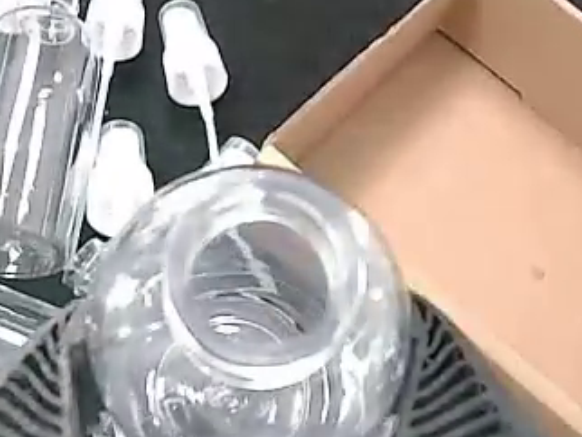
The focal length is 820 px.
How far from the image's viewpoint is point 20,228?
249 mm

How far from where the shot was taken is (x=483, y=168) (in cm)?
33.8

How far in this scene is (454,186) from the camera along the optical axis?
0.332 m

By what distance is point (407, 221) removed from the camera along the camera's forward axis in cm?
32.0

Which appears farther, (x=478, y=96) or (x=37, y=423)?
(x=478, y=96)

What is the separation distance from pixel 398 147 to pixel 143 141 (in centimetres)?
10.3

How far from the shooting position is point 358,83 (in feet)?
0.997

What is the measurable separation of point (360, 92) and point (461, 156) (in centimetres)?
5.2

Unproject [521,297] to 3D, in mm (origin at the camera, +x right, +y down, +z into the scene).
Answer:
(88, 30, 319)

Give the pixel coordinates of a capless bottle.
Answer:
(246, 284)

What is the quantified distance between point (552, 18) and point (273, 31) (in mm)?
111

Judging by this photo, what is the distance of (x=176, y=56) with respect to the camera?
0.306 meters

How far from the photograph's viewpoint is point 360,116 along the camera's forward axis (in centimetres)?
33.5

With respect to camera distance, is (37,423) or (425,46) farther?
(425,46)

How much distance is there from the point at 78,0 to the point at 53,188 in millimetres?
96

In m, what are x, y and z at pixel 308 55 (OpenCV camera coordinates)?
(0.007, -0.067, 0.336)

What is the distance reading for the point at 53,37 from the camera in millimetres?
279
